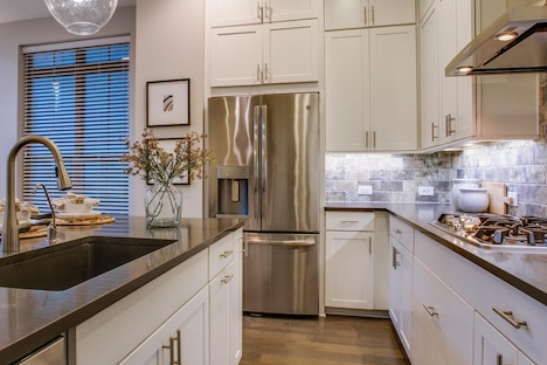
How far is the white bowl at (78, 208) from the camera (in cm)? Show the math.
Opposite edges: (64, 207), (92, 207)
Real size ≈ 14.2 cm
Apparent size = 92 - 64 = 28 px
Focal length ≈ 380 px
Distance = focal length × real size / apparent size = 380 × 14.2 / 28 = 192.7 cm
